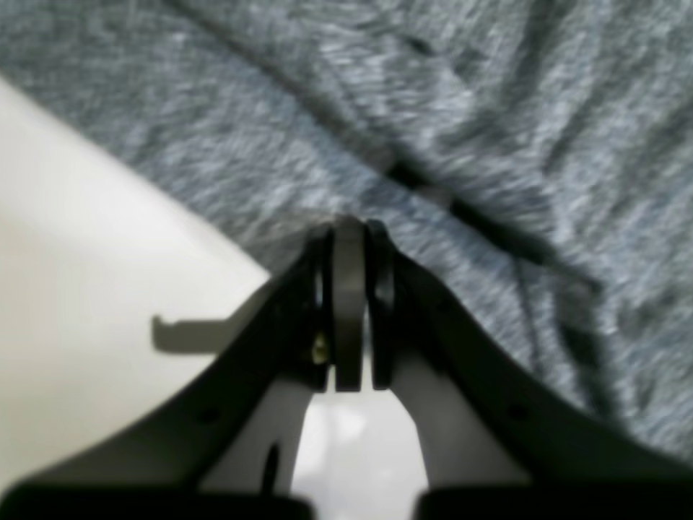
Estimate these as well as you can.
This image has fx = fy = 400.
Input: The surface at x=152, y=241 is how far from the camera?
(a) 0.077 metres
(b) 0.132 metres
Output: b
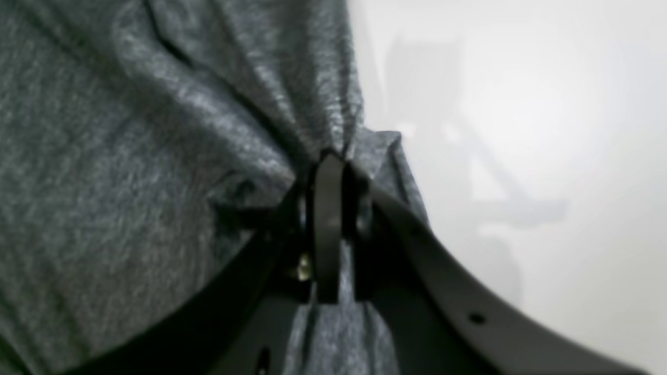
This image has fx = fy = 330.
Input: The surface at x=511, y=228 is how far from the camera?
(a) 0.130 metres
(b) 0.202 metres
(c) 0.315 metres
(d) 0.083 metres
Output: b
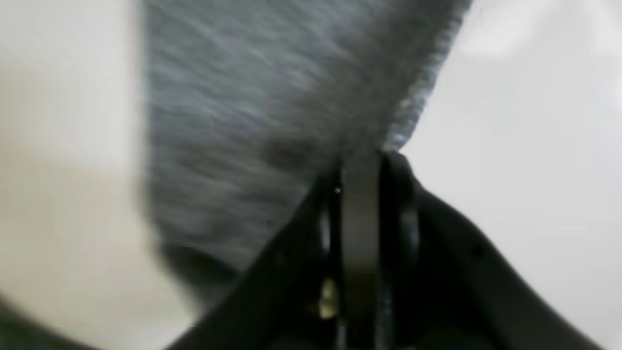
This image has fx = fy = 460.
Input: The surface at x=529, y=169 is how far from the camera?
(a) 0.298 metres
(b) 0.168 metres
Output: b
